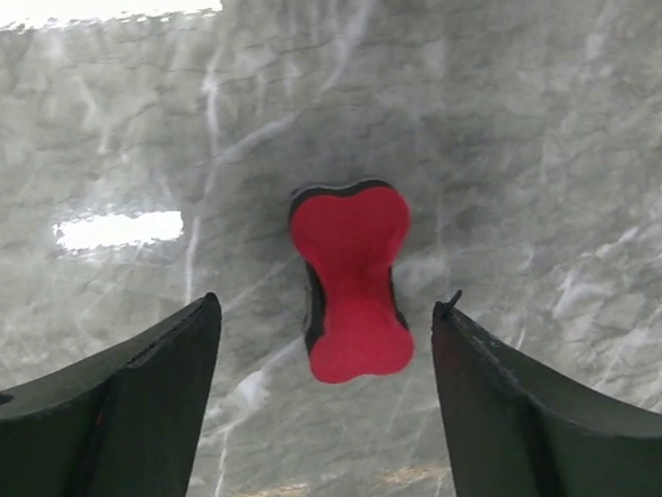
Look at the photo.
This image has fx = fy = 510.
Q1. What's farther from the viewpoint: the spot at (x=216, y=318) or the spot at (x=471, y=223)? Answer in a sentence.
A1. Comparing the spot at (x=471, y=223) and the spot at (x=216, y=318), the more distant object is the spot at (x=471, y=223).

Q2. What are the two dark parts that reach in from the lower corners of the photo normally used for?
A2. Grasping and holding objects.

Q3. How far apart are the spot at (x=590, y=342) and the red bone-shaped eraser at (x=351, y=281) in real space, point to point in cm? Answer in a sentence.
A3. The spot at (x=590, y=342) and the red bone-shaped eraser at (x=351, y=281) are 12.1 cm apart.

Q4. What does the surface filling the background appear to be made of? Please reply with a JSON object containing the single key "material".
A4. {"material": "polished marble or a marble-look material"}

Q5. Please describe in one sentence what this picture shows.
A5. A red, bone-shaped object with black sides lies on a shiny grey surface with pale veins, with two black gripper fingers visible at the bottom of the view.

